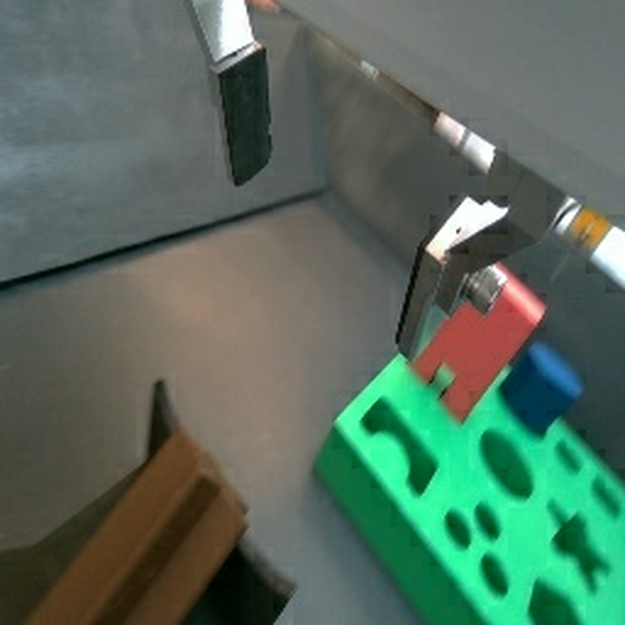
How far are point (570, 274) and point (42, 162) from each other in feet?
1.881

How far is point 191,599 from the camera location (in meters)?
0.174

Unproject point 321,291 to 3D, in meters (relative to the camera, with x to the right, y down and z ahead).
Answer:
(0.019, -0.019, 0.469)

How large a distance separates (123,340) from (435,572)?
283 mm

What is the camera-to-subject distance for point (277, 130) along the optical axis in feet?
1.788

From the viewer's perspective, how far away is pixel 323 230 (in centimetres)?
55.4

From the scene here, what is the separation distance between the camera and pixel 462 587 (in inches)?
10.01

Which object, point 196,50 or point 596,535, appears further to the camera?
point 196,50

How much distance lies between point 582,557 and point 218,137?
49.4 centimetres

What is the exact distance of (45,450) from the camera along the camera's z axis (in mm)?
256

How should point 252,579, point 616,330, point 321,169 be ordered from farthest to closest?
point 321,169, point 616,330, point 252,579

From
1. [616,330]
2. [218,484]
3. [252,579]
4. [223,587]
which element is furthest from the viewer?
[616,330]

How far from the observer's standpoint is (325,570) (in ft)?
0.919

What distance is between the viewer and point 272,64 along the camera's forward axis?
542 millimetres

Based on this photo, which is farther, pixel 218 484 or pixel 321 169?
pixel 321 169

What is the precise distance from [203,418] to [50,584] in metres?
0.128

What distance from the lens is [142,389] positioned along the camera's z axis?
0.309 metres

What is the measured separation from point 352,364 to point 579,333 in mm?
288

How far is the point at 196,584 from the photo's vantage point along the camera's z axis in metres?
0.175

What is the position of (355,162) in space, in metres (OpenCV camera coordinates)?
(0.078, -0.176, 0.594)

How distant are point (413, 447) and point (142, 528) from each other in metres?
0.221

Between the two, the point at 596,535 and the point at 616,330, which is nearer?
the point at 596,535

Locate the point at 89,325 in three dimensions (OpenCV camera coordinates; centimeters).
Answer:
(-18.5, 0.9, 32.3)
